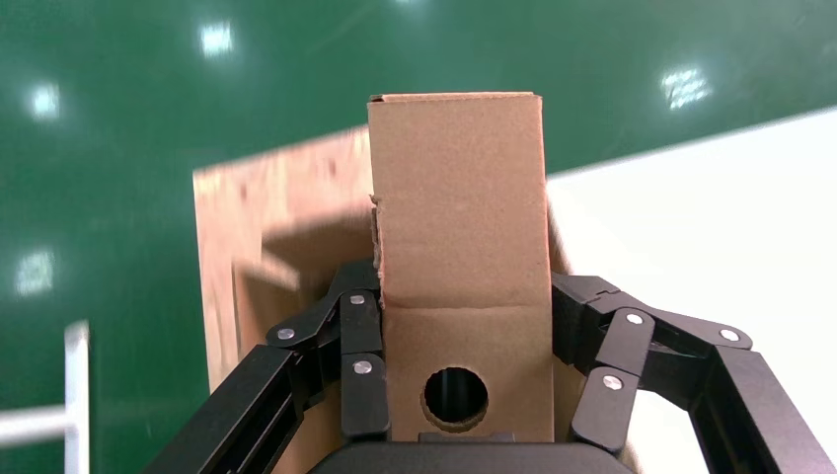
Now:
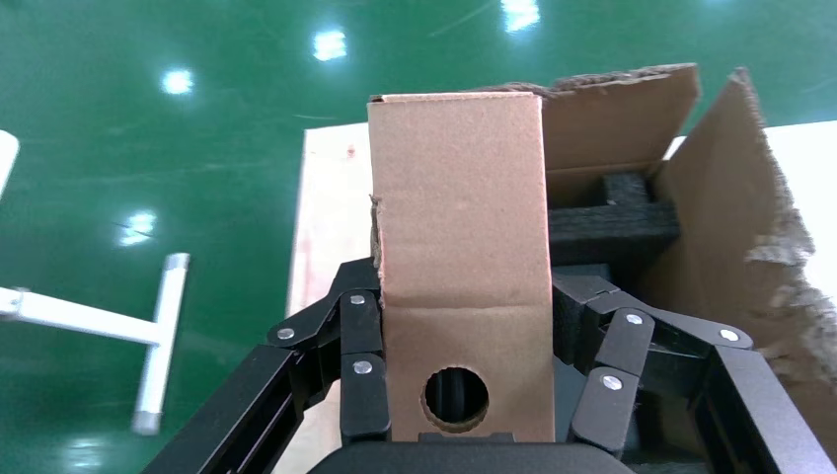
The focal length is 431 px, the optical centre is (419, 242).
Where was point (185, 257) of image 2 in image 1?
[84, 325]
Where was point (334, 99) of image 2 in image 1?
[217, 133]
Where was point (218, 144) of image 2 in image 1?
[98, 196]
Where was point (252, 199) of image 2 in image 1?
[148, 252]
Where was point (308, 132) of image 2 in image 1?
[197, 172]
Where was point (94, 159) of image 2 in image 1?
out of view
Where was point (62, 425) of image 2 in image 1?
out of view
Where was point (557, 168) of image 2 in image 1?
hidden
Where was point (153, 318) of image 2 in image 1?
[60, 397]
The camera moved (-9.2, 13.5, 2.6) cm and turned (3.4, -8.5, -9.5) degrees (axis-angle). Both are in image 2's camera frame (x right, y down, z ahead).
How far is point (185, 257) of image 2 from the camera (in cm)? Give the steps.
In image 1: (84, 325)
Lens distortion: small
Without the rotation = (84, 325) rotated by (-3.4, 8.5, 9.5) degrees = (164, 296)
Parallax in y = 296 - 257 = 39 px
Pixels from centre = 296 - 242 = 54 px
Depth = (focal length × move down - pixels from centre × move ahead) / parallax = (431 × 13.5 - 54 × 2.6) / 39 = (5818.5 - 140.4) / 39 = 5678.1 / 39 = 145.6 cm
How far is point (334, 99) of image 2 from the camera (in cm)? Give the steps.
In image 1: (217, 133)
Lens distortion: small
Without the rotation = (217, 133) rotated by (-3.4, 8.5, 9.5) degrees = (309, 140)
Parallax in y = 140 - 99 = 41 px
Pixels from centre = 140 - 242 = -102 px
Depth = (focal length × move down - pixels from centre × move ahead) / parallax = (431 × 13.5 - (-102) × 2.6) / 41 = (5818.5 - (-265.2)) / 41 = 6083.7 / 41 = 148.4 cm
